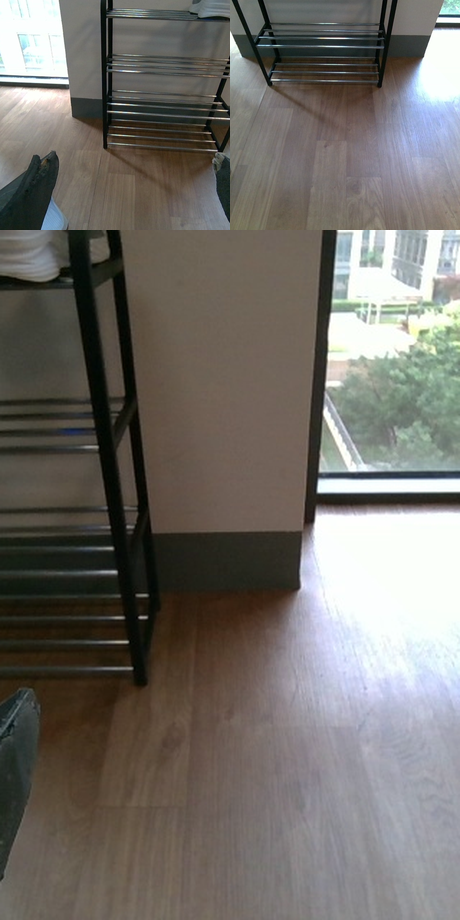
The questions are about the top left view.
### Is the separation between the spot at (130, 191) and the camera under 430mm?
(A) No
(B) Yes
A

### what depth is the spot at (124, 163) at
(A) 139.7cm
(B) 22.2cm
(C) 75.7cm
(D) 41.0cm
C

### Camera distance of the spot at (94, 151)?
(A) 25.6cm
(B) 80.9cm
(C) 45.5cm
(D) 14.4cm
B

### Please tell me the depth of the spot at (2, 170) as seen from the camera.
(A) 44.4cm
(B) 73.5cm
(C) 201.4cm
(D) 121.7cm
B

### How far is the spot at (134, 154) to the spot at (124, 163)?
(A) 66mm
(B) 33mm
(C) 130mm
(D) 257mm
A

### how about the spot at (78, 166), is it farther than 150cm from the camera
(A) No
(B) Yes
A

